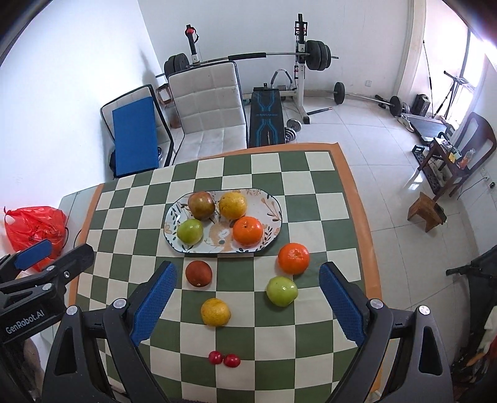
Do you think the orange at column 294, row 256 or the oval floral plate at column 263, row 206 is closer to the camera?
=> The orange.
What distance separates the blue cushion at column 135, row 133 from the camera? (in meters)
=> 0.909 m.
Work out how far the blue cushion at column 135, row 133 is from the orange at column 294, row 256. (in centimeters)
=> 106.7 cm.
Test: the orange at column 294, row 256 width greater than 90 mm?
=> No.
